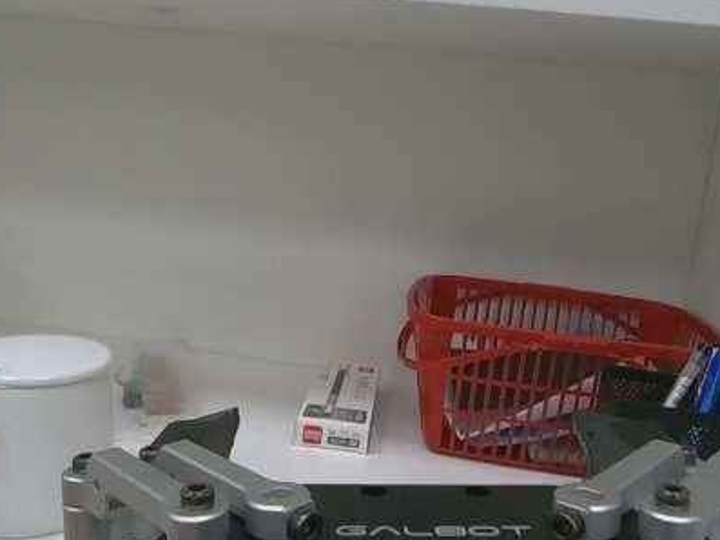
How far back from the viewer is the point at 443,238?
0.686 meters

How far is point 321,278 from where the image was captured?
0.713 metres

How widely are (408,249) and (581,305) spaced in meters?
0.171

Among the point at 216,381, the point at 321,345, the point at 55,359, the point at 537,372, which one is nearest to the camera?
the point at 55,359

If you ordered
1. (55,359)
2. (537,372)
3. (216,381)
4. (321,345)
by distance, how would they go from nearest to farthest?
(55,359)
(537,372)
(216,381)
(321,345)

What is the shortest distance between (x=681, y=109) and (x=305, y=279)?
0.386 m

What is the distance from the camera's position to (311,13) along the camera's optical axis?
515mm

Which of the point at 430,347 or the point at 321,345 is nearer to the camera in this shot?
the point at 430,347

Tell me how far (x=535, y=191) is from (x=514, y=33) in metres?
0.194

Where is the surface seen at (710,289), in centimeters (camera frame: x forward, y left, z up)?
(59.7, -29.8, -1.6)

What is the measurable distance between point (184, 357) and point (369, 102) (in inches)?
12.20

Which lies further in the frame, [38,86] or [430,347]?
[38,86]

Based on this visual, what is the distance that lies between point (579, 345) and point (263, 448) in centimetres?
24.5

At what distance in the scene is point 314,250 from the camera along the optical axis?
0.709m

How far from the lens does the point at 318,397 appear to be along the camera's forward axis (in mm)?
591

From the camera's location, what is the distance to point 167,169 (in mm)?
720

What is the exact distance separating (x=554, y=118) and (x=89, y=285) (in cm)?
50.0

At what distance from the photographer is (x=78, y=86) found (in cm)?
72.0

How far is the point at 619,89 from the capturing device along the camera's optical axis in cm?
63.6

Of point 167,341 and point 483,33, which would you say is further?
point 167,341

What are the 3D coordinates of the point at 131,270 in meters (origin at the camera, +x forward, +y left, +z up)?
(0.746, 0.237, -0.001)

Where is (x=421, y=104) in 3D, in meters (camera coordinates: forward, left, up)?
(0.667, -0.059, 0.156)

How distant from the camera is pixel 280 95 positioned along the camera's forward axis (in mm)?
687
